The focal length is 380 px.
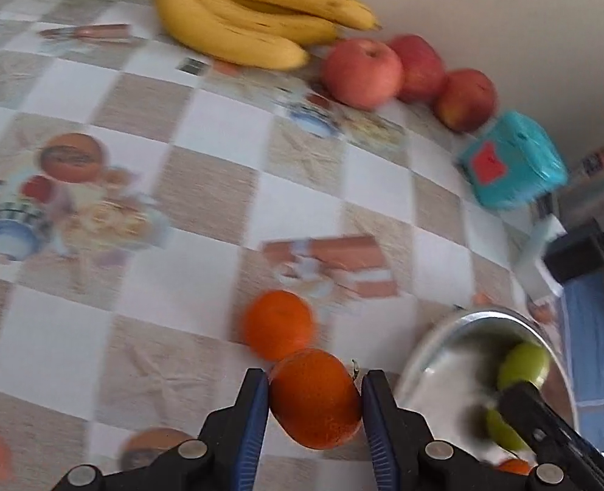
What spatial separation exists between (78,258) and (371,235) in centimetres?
20.1

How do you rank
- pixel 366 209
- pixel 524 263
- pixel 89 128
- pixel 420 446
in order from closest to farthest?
1. pixel 420 446
2. pixel 89 128
3. pixel 366 209
4. pixel 524 263

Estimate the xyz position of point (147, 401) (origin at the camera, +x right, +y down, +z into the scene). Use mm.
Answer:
(-82, 80, 172)

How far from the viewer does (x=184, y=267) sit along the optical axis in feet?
0.70

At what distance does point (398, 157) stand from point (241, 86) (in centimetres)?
15.3

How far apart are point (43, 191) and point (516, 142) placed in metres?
0.38

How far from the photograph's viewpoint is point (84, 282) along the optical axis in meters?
0.18

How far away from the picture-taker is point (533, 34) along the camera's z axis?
13.81 inches

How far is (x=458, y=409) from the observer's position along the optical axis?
243 millimetres

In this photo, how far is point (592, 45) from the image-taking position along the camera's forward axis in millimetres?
331

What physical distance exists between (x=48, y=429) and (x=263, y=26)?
348mm

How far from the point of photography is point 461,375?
0.837 feet

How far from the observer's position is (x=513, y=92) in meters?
0.43

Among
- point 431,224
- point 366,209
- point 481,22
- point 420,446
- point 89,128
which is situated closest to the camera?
point 420,446

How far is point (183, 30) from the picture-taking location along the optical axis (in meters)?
0.27

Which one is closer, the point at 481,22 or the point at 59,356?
the point at 59,356

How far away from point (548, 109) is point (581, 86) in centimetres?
6.8

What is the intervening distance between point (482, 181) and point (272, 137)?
218 millimetres

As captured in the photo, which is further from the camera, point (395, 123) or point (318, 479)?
point (395, 123)

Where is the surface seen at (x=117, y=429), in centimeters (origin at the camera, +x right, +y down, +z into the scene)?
(-9.7, 9.2, 16.0)

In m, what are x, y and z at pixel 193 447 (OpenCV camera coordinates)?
(-0.025, 0.045, 0.072)

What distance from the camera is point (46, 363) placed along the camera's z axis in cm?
15.8

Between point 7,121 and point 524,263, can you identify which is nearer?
point 7,121
